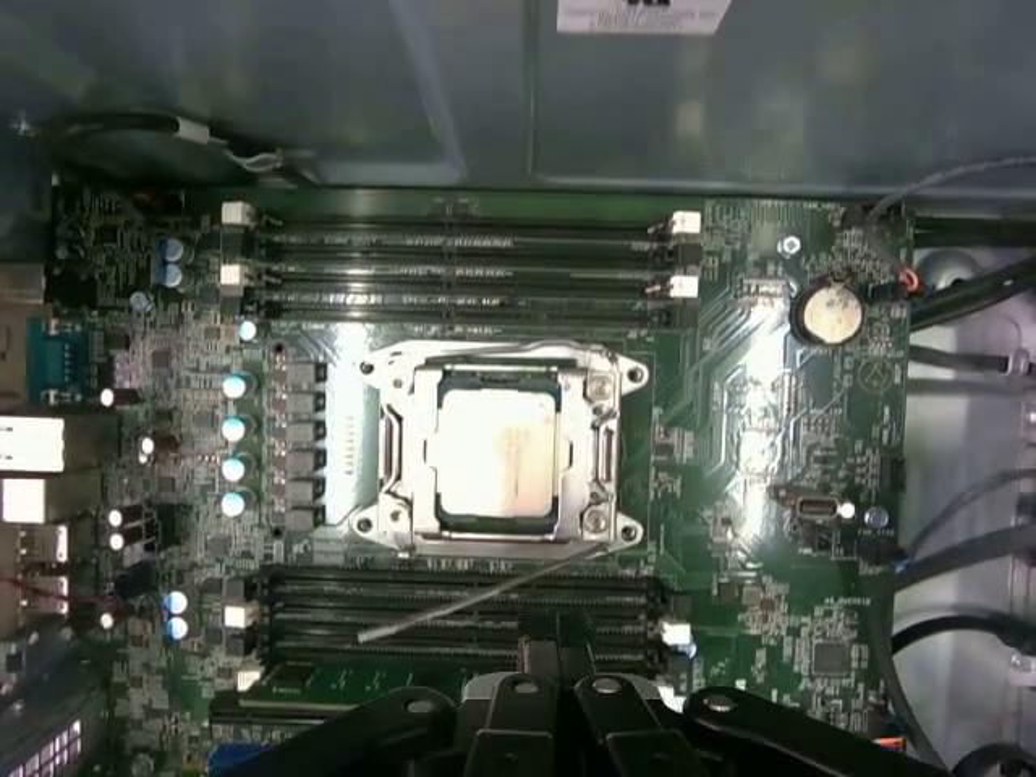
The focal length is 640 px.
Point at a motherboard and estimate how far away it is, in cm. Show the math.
Location: (390, 403)
Endpoints: (98, 480), (900, 488)
Size in pixels = √((900 - 98)² + (488 - 480)²) = 802 px
True size ≈ 28.9 cm
Distance from the camera = focal length × true size / size in pixels = 640 × 28.9 / 802 = 23.1 cm
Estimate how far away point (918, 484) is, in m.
0.242
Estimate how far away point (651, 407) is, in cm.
22.8
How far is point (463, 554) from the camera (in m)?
0.230
